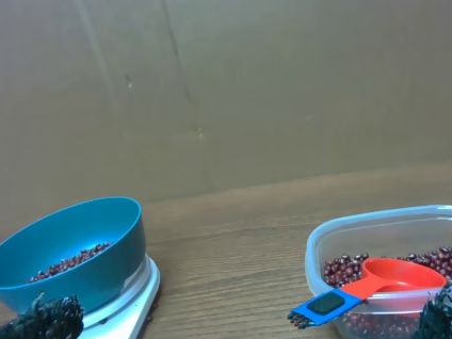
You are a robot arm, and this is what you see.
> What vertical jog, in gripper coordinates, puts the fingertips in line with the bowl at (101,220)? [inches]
It's 6 inches down in the gripper's frame.
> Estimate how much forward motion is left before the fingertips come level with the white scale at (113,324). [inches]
7 inches forward.
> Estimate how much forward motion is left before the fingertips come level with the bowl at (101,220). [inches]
12 inches forward.
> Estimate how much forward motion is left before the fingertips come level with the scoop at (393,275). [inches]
6 inches forward.
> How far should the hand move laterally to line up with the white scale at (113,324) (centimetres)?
I'd say 14 centimetres left.
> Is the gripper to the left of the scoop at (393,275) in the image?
Yes
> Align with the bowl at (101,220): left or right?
Left, as far as I can tell.
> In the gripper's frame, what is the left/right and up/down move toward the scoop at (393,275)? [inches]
Move 5 inches right and 4 inches down.
